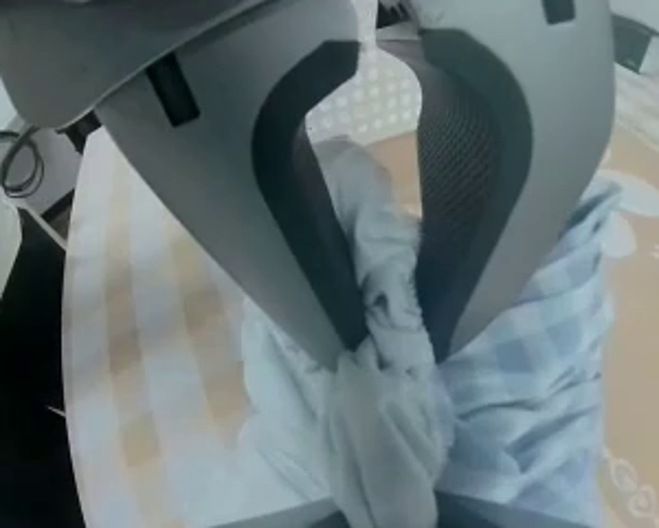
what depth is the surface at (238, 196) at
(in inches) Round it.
3 in.
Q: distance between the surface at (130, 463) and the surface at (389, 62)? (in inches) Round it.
14 in.
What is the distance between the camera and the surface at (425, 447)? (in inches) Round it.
3 in.
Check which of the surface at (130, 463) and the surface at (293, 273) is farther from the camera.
The surface at (130, 463).
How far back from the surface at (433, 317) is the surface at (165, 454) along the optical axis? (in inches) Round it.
4 in.
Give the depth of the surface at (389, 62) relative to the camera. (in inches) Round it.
10 in.
